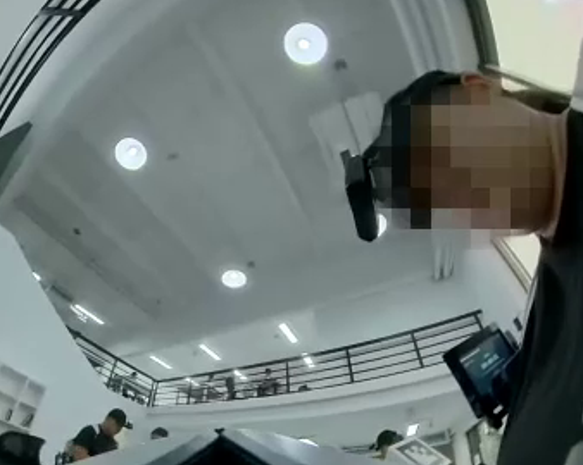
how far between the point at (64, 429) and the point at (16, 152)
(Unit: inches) 183.6 inches.
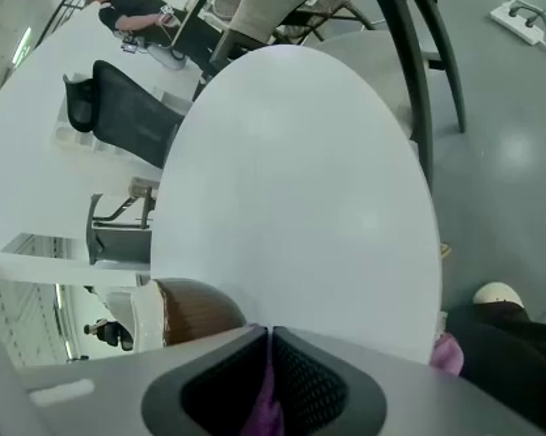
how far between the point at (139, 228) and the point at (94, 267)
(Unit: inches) 35.3 inches.
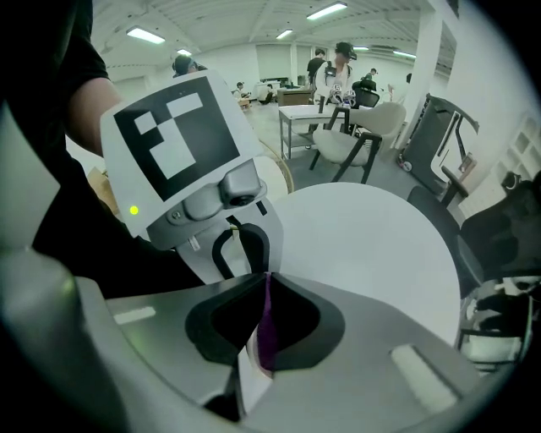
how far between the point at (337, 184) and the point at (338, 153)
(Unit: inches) 22.7 inches.
